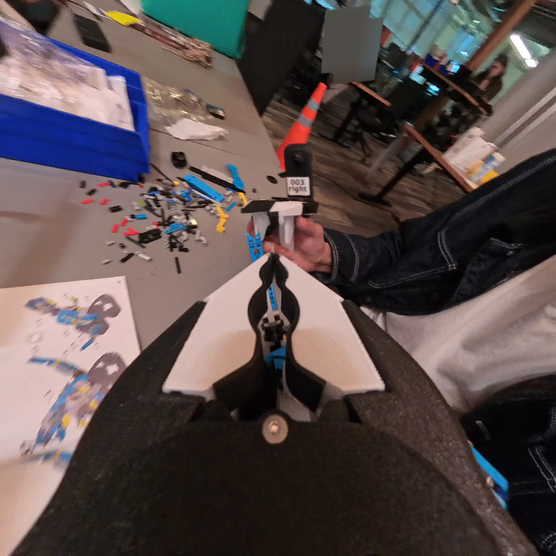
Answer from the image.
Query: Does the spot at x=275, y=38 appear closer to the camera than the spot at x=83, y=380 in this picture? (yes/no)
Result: no
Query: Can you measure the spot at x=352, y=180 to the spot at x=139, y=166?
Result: 2863 mm
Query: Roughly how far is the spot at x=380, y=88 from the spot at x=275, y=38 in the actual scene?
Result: 3277 mm
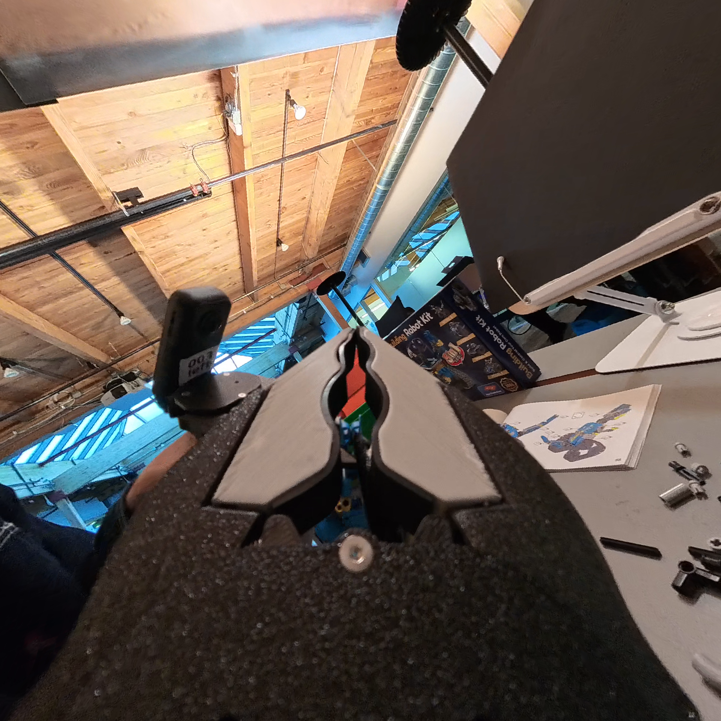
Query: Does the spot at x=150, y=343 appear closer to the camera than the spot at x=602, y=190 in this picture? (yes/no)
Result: no
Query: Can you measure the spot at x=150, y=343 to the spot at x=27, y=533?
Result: 5445 mm
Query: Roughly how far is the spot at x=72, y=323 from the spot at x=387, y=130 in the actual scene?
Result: 4928 mm
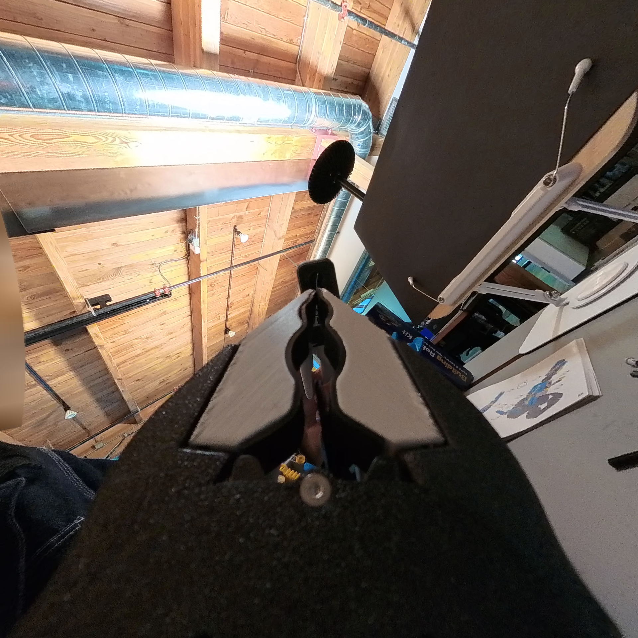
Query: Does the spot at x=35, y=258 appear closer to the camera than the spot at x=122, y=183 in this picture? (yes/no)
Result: no
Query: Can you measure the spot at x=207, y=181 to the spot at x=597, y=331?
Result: 2523 mm
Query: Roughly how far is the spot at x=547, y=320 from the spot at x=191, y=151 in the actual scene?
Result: 2429 mm
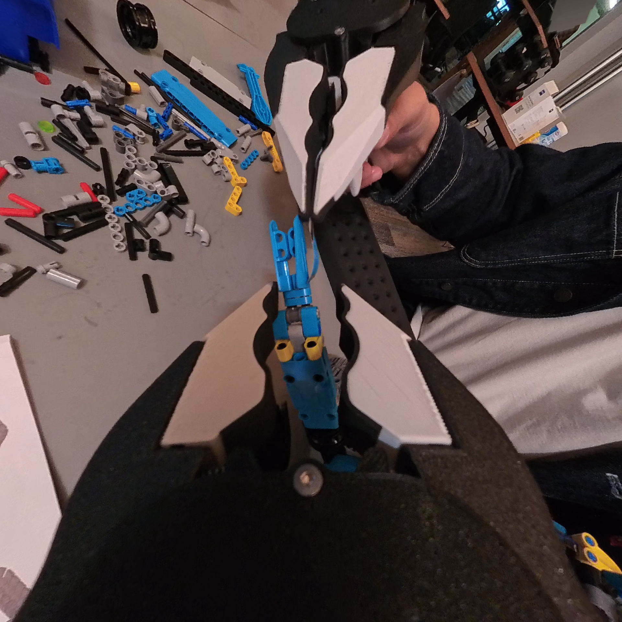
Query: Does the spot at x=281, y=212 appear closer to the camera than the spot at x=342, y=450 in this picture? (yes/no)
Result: no
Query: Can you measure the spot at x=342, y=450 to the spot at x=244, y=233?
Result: 221 mm
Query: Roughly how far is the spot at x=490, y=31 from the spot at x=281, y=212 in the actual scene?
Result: 5237 mm
